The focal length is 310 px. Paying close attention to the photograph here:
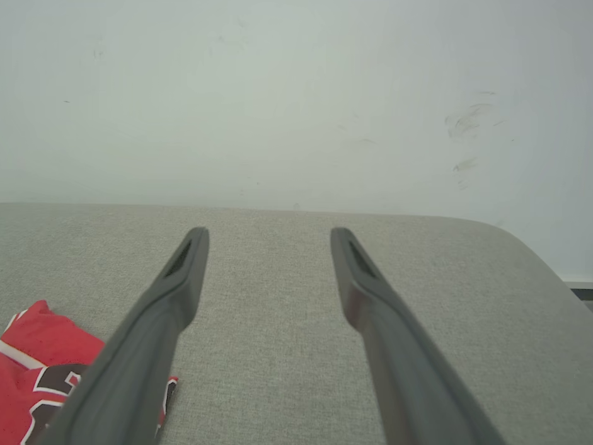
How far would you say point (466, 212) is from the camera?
2.358 ft

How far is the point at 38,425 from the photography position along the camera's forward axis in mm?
189

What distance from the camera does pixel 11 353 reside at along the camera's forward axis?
0.246m

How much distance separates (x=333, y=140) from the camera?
0.648 meters

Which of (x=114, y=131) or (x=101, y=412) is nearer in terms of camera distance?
(x=101, y=412)

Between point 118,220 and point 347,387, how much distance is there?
42.3 centimetres

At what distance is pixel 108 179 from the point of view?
2.319 feet

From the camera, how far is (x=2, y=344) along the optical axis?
0.250 m

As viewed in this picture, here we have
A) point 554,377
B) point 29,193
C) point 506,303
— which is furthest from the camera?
point 29,193

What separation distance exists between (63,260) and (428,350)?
18.00 inches

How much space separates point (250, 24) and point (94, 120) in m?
0.401

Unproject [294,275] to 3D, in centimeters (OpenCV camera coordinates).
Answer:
(-0.3, 6.3, 36.8)

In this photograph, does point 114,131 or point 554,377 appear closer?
point 554,377

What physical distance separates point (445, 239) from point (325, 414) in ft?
1.038

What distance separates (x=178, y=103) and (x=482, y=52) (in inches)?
22.88

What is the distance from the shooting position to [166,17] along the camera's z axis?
538 mm

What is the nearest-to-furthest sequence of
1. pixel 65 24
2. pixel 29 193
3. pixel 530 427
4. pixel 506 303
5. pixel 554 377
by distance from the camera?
pixel 530 427
pixel 554 377
pixel 506 303
pixel 65 24
pixel 29 193

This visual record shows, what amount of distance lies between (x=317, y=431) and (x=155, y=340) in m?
0.214

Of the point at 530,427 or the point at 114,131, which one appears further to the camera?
the point at 114,131

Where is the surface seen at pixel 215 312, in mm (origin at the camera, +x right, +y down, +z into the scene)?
(-84, 93, 312)

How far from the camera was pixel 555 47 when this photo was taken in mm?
558

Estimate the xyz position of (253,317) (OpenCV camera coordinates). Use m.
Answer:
(-0.044, 0.097, 0.310)

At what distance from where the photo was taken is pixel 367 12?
21.11 inches
